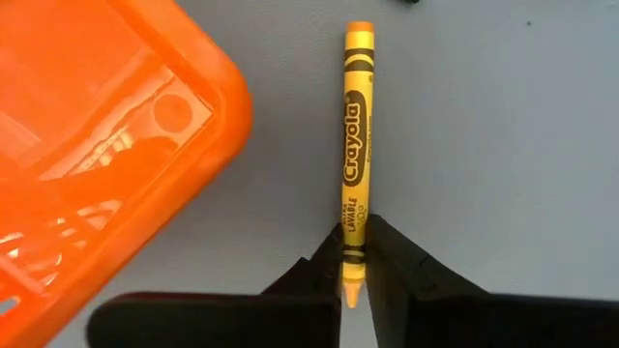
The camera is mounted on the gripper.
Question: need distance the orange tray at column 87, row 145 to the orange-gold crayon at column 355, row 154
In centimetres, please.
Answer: 8.4 centimetres.

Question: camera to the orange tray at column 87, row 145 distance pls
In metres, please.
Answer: 0.097 metres.

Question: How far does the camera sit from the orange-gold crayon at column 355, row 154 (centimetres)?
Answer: 9.5 centimetres.

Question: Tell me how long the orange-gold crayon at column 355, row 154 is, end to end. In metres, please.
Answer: 0.091 metres.

